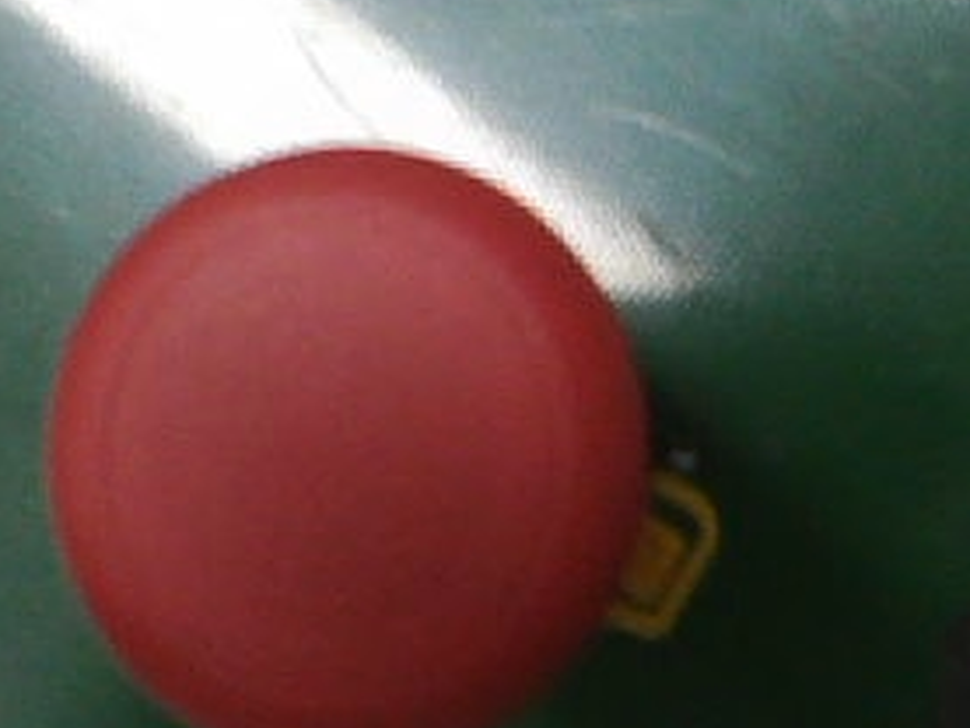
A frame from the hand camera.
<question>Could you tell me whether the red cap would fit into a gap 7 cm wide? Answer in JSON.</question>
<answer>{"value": true}</answer>
